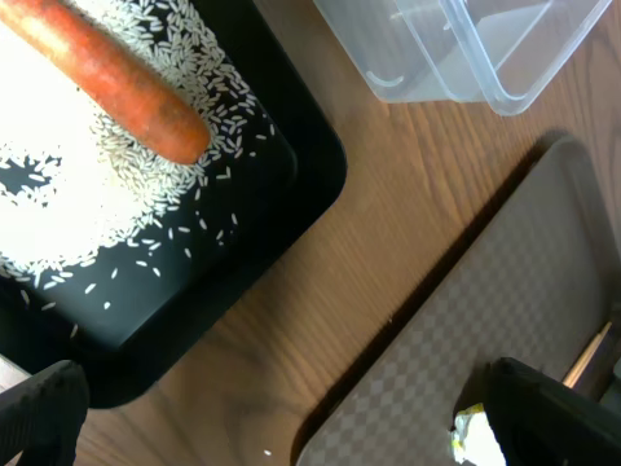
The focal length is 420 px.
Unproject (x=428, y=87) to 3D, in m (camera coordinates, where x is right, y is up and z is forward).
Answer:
(0.068, 0.084, 0.246)

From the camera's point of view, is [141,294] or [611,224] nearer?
[141,294]

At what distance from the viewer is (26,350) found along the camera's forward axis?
0.180m

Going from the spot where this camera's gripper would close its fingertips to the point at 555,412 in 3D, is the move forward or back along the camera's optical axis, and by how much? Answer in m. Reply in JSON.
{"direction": "back", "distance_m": 0.020}

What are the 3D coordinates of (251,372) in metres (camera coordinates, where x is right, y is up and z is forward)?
(-0.040, -0.093, 0.280)

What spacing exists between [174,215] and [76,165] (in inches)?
2.17

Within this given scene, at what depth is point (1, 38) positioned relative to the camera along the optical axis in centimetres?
17.7

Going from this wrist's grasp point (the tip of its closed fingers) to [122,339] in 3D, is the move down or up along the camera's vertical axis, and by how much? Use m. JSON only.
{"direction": "down", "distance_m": 0.026}

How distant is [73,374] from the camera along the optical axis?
87mm

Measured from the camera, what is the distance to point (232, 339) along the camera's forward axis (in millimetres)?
268

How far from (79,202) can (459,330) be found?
32.2 centimetres

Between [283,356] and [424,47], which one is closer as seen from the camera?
[424,47]

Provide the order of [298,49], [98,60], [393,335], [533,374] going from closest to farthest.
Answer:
1. [533,374]
2. [98,60]
3. [298,49]
4. [393,335]

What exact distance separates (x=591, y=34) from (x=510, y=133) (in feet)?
0.472

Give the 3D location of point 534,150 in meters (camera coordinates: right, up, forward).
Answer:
(0.206, 0.076, 0.398)

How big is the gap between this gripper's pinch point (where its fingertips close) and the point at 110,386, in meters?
0.150

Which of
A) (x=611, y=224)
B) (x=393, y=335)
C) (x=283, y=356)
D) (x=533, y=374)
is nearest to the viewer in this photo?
(x=533, y=374)

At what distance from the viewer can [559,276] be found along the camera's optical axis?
1.504 ft

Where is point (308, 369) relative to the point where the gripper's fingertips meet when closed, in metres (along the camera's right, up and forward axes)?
(0.005, -0.065, 0.210)

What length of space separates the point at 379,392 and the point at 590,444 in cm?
29.0

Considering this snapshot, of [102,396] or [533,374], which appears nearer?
[533,374]

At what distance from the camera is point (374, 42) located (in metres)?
0.247

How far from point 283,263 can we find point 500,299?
9.40 inches

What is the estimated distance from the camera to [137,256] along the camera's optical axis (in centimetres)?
22.5

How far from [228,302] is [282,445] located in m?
0.150

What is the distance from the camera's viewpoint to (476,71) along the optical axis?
20.4 cm

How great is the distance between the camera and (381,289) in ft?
1.075
